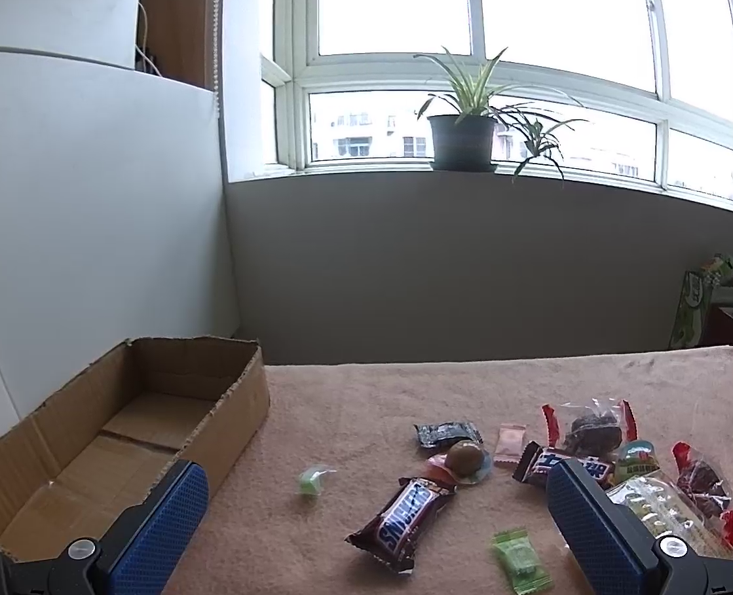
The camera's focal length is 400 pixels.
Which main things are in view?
Wrapped sweets, a cardboard box, a potted plant, windows, gripper fingers

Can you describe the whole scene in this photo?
Assorted wrapped sweets and snacks are spread over a soft pink cloth, with an open box on the left. Two gripper fingers reach in from the bottom edge. Behind the cloth, a potted plant stands on the sill of a bright window.

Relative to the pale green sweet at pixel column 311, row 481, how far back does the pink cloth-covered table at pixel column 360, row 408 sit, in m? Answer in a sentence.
The camera's distance to the pink cloth-covered table at pixel column 360, row 408 is greater than its distance to the pale green sweet at pixel column 311, row 481 by 0.100 m.

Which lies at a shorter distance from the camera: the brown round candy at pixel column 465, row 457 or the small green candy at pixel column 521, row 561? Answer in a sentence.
In the depth comparison of the brown round candy at pixel column 465, row 457 and the small green candy at pixel column 521, row 561, the closer one is the small green candy.

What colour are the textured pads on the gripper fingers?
The textured pads are dark blue.

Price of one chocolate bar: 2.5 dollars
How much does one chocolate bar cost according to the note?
One chocolate bar costs 2.5 dollars.

